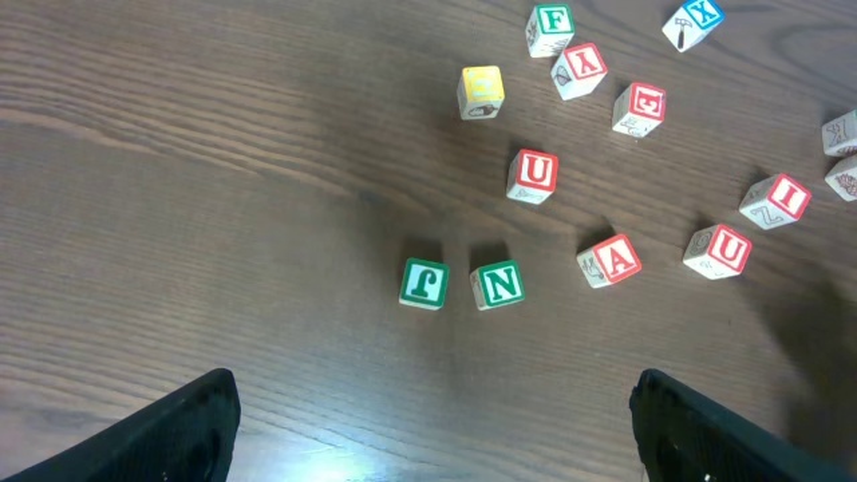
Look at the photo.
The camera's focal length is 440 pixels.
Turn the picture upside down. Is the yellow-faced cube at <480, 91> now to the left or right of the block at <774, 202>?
right

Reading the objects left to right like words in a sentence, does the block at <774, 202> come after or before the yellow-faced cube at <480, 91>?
after

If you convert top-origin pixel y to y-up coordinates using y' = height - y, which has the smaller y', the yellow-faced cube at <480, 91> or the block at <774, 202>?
the block

